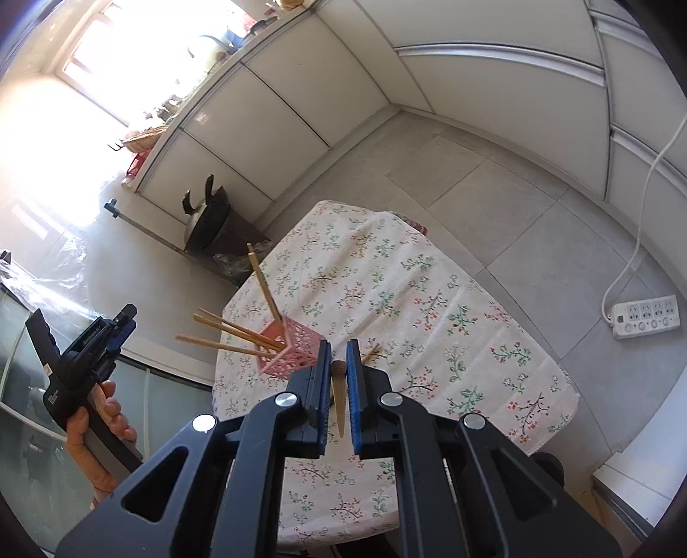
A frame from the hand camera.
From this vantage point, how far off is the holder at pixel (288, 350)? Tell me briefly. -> Roughly 0.349 meters.
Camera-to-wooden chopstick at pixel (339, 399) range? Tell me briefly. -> Approximately 0.124 meters.
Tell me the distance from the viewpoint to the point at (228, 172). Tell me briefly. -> It's about 1.115 meters away.
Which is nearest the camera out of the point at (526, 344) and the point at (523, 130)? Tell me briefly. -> The point at (526, 344) is closer to the camera.
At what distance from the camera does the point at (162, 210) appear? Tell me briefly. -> 1.099 meters or so.
